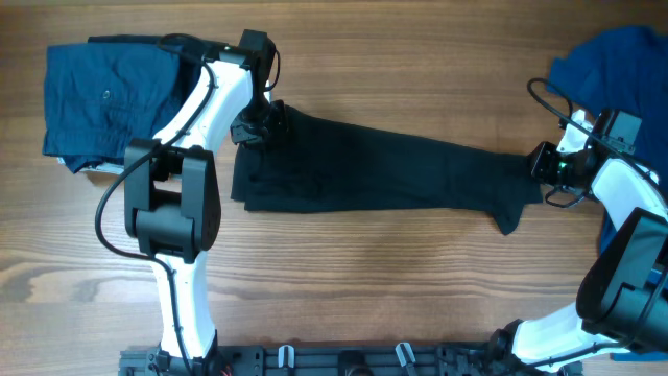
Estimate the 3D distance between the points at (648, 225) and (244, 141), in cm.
59.9
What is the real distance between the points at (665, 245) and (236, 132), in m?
0.63
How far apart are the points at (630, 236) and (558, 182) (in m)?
0.36
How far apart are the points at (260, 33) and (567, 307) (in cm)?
58.3
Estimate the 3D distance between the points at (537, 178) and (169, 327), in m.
0.63
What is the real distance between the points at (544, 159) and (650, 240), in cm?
37.8
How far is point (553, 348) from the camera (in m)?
0.59
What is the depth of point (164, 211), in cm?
53.4
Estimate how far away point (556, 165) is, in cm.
79.6
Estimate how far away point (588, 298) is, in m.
0.49
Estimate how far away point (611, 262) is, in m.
0.48
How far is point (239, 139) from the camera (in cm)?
82.4
